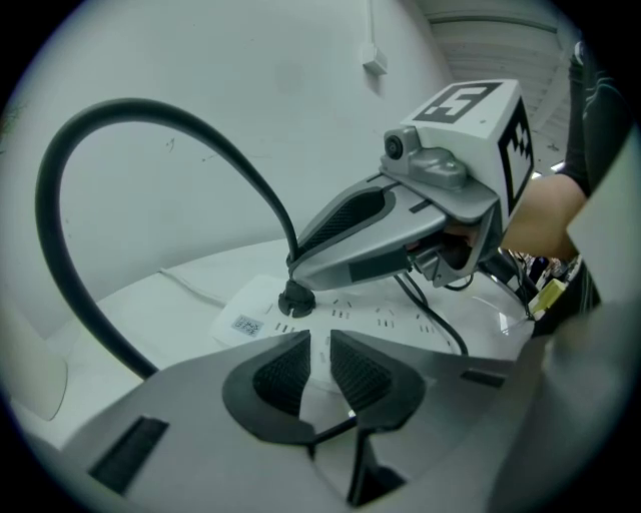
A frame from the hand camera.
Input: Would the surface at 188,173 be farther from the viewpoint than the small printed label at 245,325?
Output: Yes
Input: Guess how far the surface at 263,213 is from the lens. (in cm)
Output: 32.0 centimeters
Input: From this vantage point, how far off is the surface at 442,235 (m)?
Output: 0.087 meters
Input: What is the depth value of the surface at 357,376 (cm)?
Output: 7.1 centimeters
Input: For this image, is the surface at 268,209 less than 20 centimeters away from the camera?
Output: No
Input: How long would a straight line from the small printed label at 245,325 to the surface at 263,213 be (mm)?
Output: 258 millimeters
